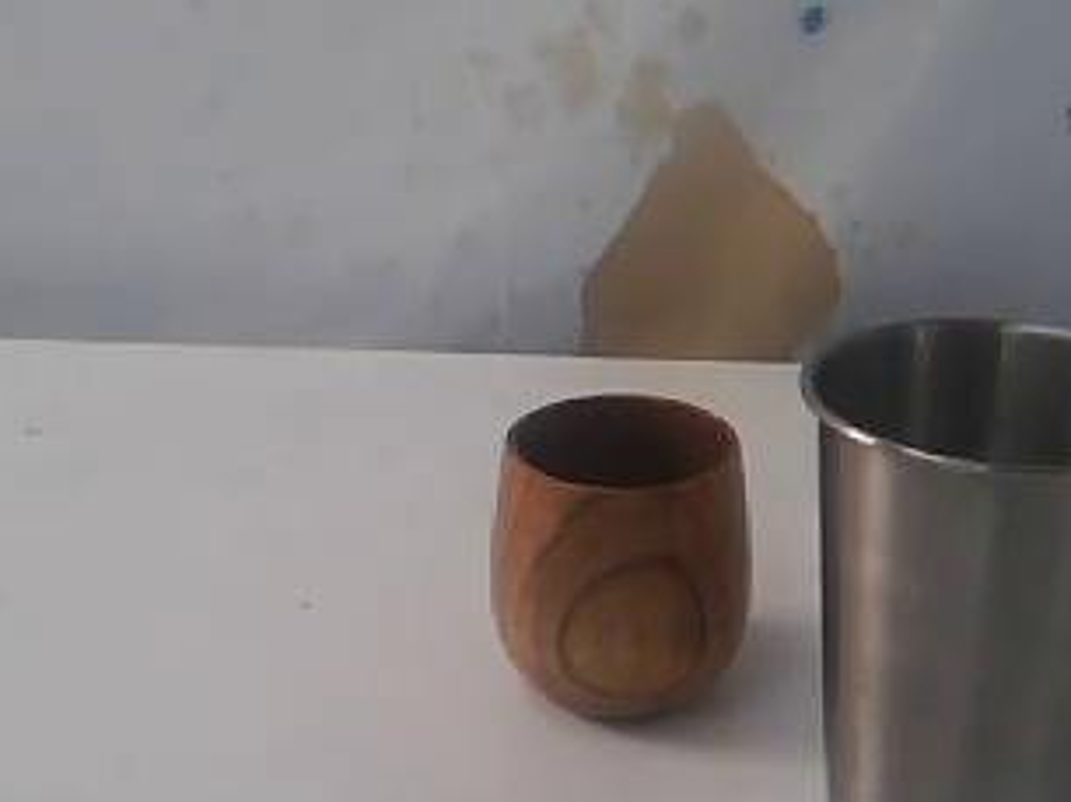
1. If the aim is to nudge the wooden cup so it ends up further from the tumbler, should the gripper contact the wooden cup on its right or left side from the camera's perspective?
right
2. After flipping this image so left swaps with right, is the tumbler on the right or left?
left
